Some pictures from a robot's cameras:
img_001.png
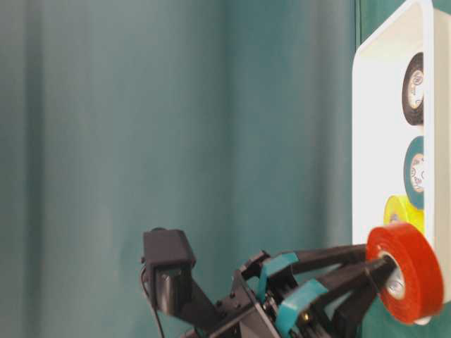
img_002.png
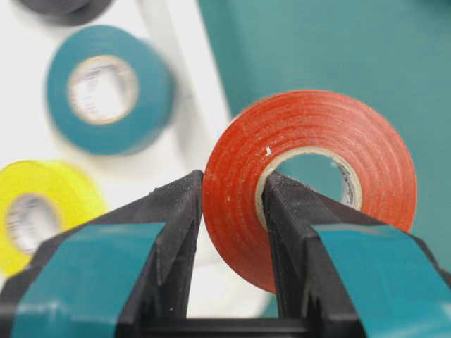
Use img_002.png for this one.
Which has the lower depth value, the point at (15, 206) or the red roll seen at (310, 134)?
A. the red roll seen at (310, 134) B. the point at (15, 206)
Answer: A
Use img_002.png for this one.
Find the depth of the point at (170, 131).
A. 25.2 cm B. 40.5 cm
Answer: A
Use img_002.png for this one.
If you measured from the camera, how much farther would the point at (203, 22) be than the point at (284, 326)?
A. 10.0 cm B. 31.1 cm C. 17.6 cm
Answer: C
